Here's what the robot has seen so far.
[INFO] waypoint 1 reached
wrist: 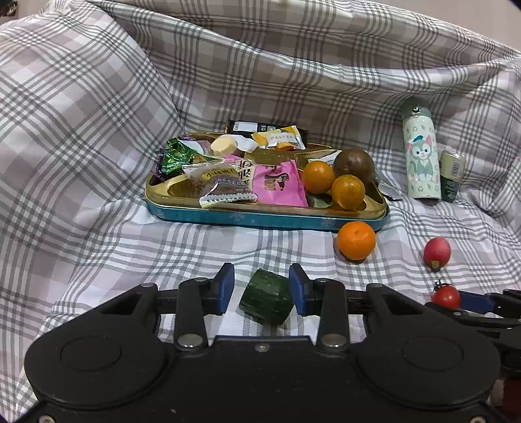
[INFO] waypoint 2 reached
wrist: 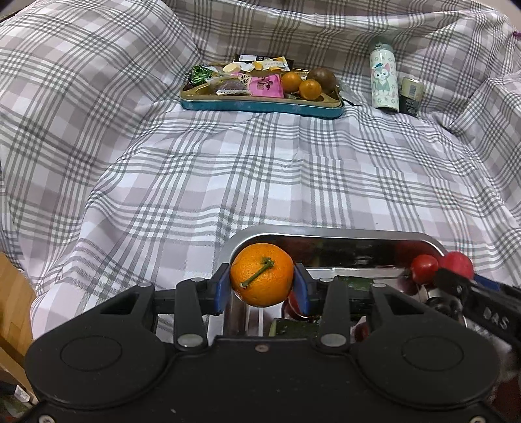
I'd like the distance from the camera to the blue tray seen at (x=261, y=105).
38.9 centimeters
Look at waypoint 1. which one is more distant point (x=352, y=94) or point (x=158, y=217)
Point (x=352, y=94)
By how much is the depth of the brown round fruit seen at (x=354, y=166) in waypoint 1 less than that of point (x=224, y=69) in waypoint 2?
14.9 centimeters
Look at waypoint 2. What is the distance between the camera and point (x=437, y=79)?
41.0 centimeters
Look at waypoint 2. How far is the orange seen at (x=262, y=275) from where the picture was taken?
13.1 centimeters
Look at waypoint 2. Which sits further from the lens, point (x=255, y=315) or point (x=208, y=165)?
Point (x=208, y=165)
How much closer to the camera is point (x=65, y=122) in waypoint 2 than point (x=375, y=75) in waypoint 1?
8.1 centimeters
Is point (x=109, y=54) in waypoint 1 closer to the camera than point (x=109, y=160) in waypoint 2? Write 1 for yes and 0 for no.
1
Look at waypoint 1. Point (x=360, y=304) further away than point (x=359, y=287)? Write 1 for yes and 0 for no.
0
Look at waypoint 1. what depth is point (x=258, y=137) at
37.8 centimeters
